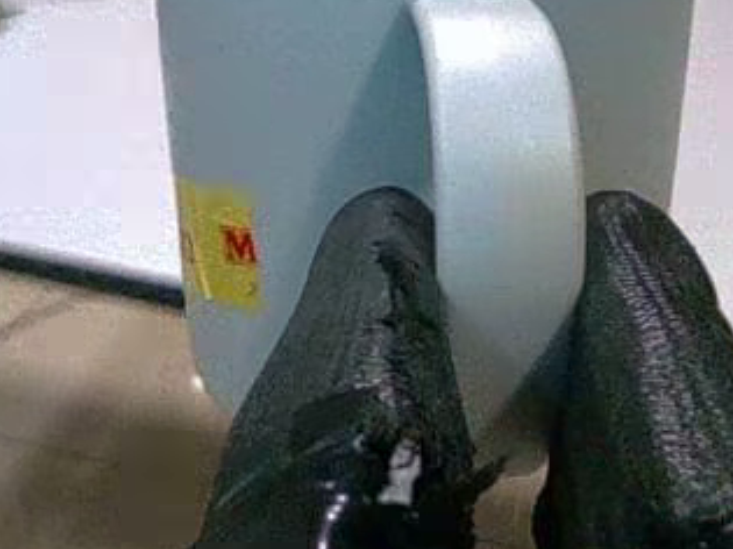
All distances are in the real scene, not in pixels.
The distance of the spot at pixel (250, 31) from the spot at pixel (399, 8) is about 1.8 centimeters.
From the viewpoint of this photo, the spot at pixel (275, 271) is 11.6 centimeters away.
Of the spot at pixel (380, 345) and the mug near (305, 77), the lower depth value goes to the spot at pixel (380, 345).
